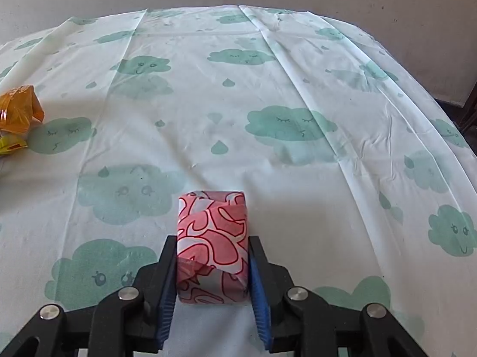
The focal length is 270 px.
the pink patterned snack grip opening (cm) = 2.8
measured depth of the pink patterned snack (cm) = 11.1
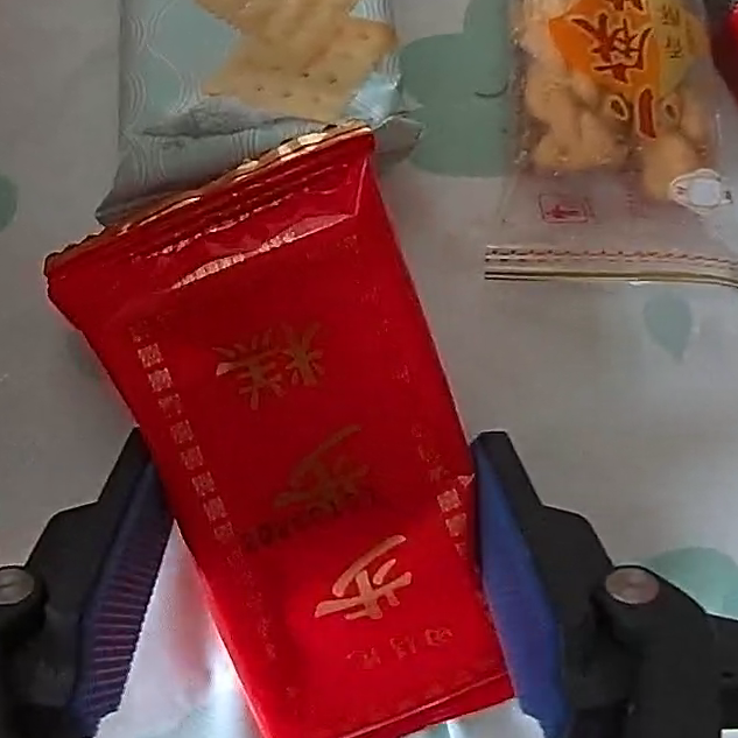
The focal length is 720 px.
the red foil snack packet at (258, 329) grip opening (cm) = 4.7
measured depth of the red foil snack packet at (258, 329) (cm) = 10.8
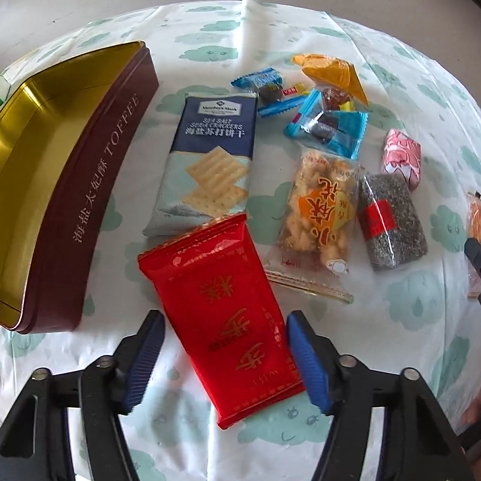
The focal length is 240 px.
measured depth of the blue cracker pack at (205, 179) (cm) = 13.1
